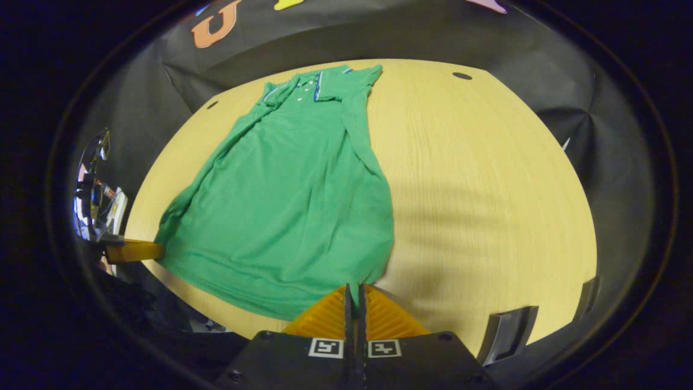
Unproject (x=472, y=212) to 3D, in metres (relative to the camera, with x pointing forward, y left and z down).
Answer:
(0.171, -0.131, 0.020)

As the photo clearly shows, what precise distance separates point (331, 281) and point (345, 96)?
33.5 centimetres

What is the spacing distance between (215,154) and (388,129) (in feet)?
0.971

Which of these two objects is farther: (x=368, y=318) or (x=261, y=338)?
(x=368, y=318)

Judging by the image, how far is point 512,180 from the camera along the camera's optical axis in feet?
0.589

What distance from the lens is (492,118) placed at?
9.65 inches

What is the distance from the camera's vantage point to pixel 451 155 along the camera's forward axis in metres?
0.215

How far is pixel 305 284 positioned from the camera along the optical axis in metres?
0.159

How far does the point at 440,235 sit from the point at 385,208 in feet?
0.207

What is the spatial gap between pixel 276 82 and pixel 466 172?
0.591 meters

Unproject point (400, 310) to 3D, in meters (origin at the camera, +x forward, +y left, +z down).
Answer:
(0.094, -0.032, 0.079)

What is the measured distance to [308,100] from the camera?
1.133 ft

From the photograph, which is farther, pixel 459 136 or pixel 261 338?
pixel 459 136

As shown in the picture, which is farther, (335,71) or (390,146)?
(335,71)

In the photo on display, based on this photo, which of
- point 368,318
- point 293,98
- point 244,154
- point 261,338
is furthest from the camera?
point 293,98

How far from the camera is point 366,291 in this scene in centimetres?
12.4

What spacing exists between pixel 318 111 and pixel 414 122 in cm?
16.5

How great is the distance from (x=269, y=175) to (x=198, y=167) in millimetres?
211

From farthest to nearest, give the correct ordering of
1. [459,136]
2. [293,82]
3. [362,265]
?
1. [293,82]
2. [459,136]
3. [362,265]

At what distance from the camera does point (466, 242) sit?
0.515 ft

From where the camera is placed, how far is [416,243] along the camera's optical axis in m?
0.168

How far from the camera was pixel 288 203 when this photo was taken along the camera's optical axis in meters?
0.214

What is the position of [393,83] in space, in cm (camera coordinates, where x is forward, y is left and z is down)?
(34.5, -9.5, -27.5)
